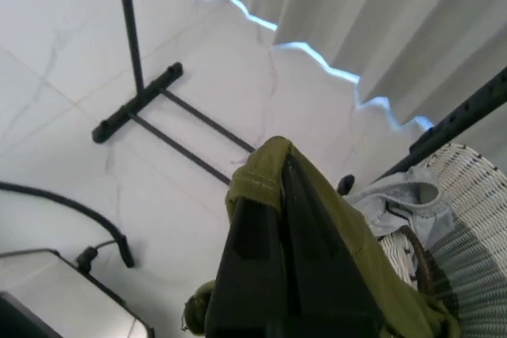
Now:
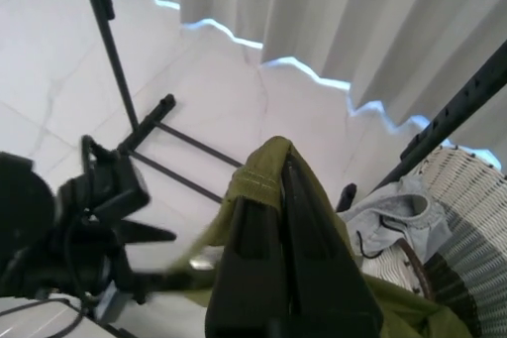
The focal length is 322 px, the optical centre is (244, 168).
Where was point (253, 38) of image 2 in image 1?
[268, 18]
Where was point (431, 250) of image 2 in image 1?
[432, 240]
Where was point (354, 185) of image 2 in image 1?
[352, 177]
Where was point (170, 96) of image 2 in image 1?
[178, 65]
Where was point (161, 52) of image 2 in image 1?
[174, 19]
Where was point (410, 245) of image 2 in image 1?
[414, 232]
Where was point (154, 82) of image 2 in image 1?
[163, 48]
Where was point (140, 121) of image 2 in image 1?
[145, 85]
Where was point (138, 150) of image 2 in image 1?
[140, 114]
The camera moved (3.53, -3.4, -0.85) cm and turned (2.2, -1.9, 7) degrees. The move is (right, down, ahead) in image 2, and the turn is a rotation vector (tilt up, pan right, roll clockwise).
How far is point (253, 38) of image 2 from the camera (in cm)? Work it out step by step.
In image 1: (268, 18)
Lens distortion: small
Corrected for the turn = (268, 18) rotated by (-2.2, 1.9, -7) degrees = (261, 30)
Parallax in x = 261 - 253 = 8 px, too small to triangulate
Depth by eye ~ 139.1 cm
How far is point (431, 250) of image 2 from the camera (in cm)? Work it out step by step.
In image 1: (432, 240)
Lens distortion: small
Corrected for the turn = (432, 240) rotated by (-2.2, 1.9, -7) degrees = (457, 230)
Parallax in x = 457 - 431 = 26 px
Pixels from centre = 457 - 244 = 213 px
Depth = (focal length * move right - pixels from centre * move ahead) / parallax = (322 * 3.53 - 213 * (-0.85)) / 26 = (1136.66 - (-181.05)) / 26 = 1317.71 / 26 = 50.7 cm
